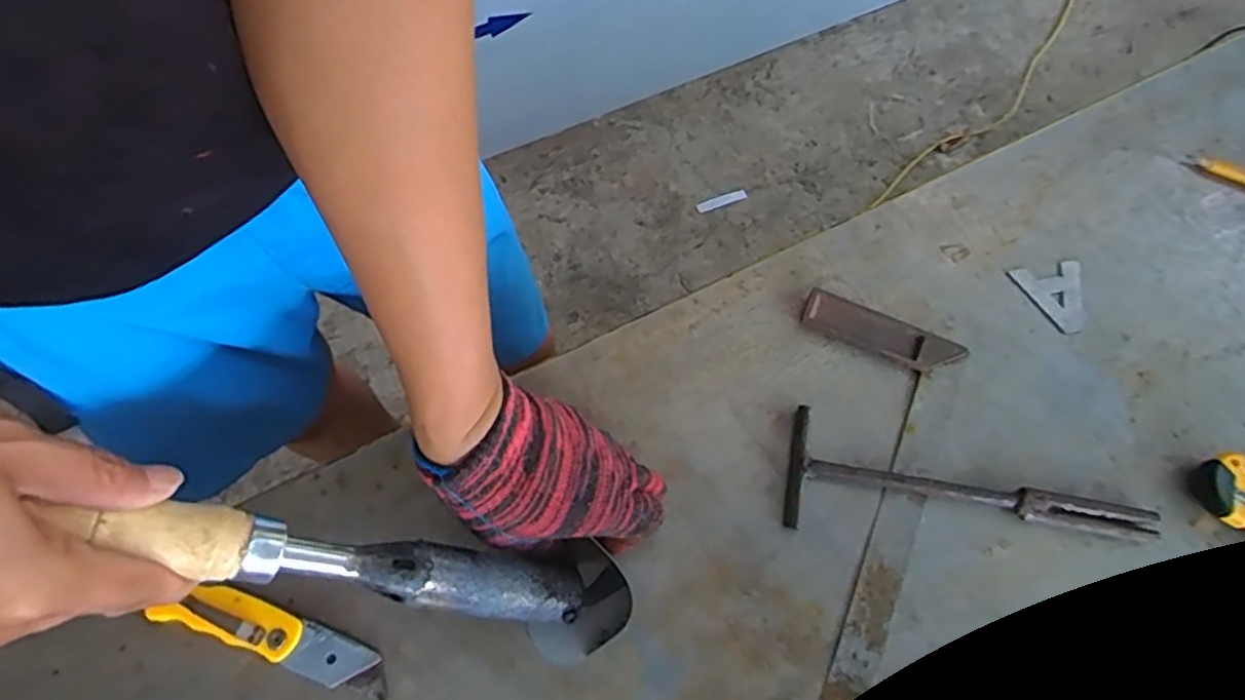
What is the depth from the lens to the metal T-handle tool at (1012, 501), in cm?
44.6
